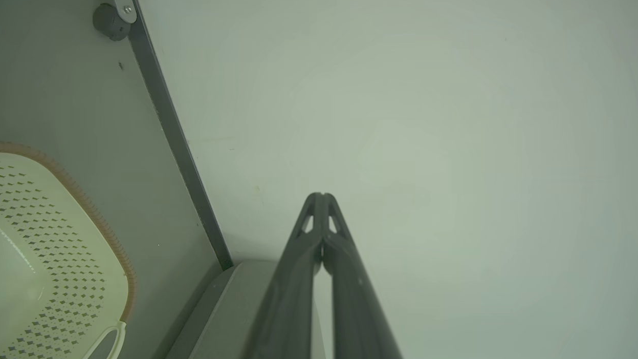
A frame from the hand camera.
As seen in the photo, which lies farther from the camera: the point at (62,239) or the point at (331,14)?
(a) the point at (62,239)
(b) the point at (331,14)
(b) the point at (331,14)

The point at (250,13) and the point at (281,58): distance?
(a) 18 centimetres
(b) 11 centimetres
(b) 11 centimetres

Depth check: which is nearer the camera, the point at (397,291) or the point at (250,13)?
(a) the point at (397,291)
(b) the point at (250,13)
(b) the point at (250,13)

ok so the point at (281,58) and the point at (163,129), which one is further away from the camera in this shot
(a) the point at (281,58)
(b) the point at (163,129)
(b) the point at (163,129)

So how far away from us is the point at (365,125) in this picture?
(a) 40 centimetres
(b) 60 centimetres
(b) 60 centimetres

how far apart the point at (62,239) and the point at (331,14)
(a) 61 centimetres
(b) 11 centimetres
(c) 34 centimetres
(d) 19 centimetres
(a) 61 centimetres

